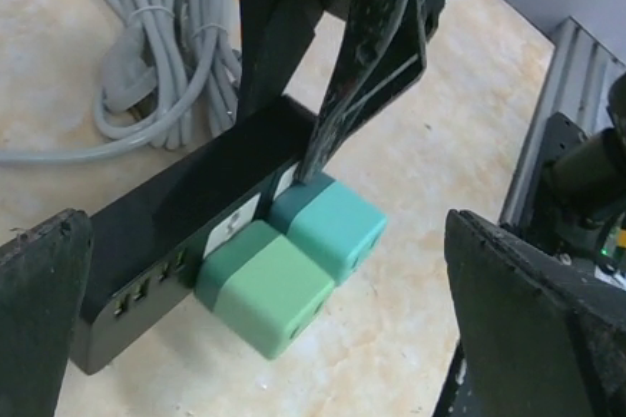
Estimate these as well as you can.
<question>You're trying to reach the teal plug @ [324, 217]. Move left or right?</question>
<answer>right</answer>
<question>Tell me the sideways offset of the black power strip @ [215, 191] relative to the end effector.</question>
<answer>2.0cm left</answer>
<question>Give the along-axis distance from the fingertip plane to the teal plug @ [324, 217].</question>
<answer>7.4cm</answer>
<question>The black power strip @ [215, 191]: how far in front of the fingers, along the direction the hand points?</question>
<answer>6.5cm</answer>
